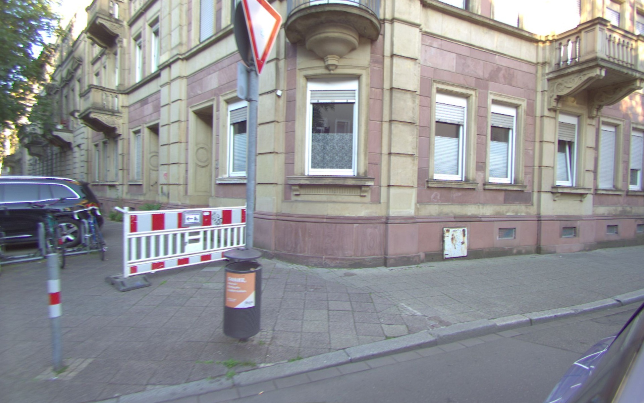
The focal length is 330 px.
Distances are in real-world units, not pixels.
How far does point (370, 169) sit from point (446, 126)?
3128mm

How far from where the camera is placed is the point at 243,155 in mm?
8227

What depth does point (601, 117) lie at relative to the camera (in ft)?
30.9

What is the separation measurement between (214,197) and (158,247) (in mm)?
1751

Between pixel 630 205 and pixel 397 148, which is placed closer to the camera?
pixel 397 148

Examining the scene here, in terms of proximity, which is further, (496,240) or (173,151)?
(173,151)

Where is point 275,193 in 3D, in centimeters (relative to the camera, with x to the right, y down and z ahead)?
(-85, -7, 676)

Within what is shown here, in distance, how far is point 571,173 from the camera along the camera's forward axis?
29.9 ft

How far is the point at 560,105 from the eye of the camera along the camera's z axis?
819 centimetres

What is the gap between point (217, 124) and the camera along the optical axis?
8.57 metres

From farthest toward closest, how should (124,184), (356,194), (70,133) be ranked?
(70,133) > (124,184) > (356,194)

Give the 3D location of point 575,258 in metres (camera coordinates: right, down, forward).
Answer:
(5.81, 1.33, 7.51)

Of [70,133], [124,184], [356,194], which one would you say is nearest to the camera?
[356,194]

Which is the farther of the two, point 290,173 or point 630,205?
point 630,205

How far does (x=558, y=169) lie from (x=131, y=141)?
47.4 ft

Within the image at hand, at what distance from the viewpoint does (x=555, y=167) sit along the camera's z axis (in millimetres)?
8375

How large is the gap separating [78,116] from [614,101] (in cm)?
1928

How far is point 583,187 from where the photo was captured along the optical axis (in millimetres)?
8611

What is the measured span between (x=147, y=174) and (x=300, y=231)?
8.46 meters

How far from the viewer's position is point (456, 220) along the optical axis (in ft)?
23.4

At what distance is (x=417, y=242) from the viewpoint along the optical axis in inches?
259

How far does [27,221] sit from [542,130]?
40.8 feet

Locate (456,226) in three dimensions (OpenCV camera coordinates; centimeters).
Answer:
(296, 60, 711)
